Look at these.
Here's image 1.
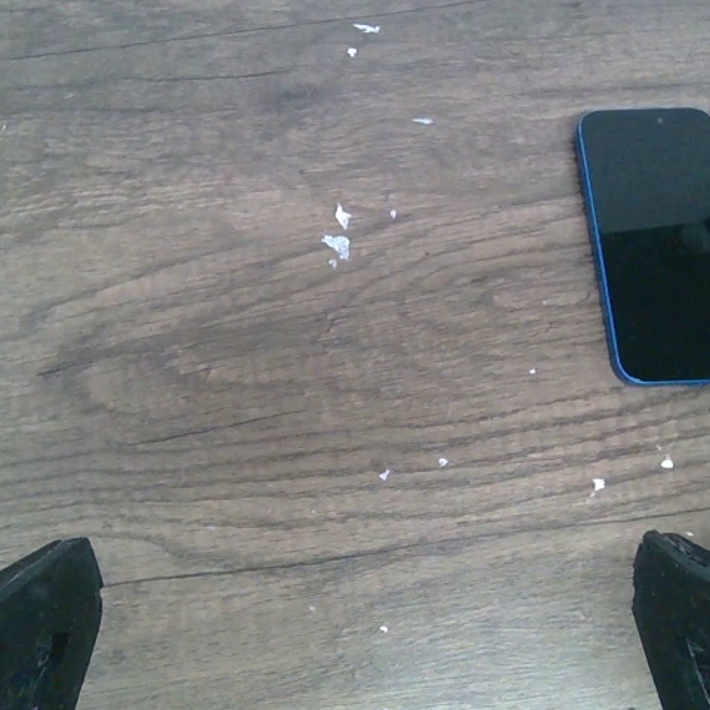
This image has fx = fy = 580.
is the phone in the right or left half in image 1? right
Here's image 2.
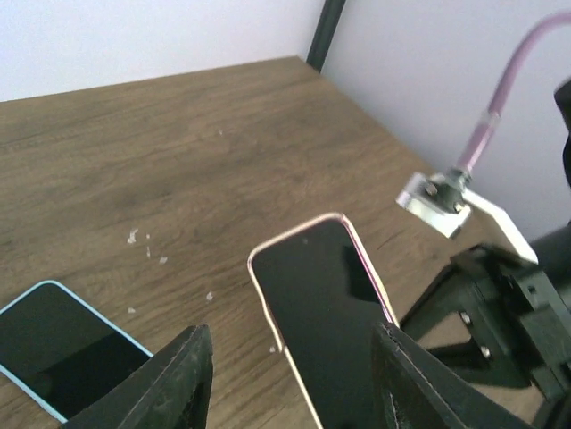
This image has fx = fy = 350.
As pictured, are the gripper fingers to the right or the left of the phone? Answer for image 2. right
